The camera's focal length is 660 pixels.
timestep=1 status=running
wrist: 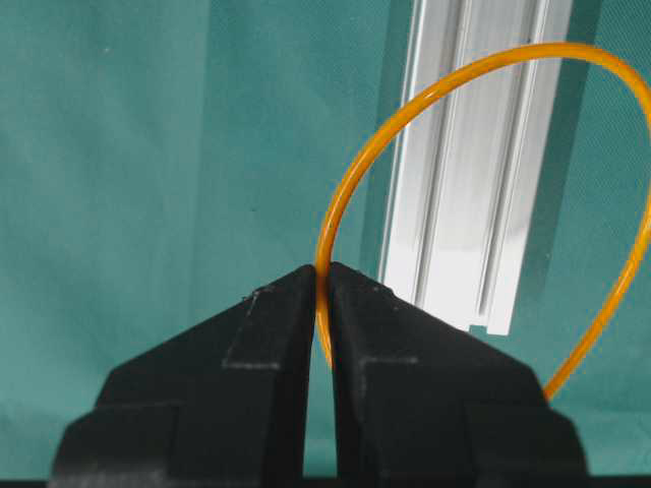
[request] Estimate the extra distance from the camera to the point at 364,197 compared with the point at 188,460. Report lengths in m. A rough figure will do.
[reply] 0.25 m
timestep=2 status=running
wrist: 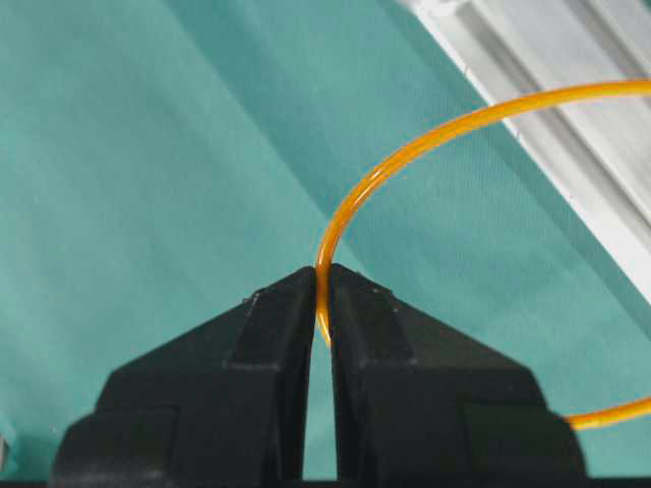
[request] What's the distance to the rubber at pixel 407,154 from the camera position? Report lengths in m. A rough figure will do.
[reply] 0.16 m
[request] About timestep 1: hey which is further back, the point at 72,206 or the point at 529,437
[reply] the point at 72,206
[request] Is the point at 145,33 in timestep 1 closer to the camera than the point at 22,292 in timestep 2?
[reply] yes
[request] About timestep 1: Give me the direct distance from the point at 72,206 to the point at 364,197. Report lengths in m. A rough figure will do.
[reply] 0.14 m
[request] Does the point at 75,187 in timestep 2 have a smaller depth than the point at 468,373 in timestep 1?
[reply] no
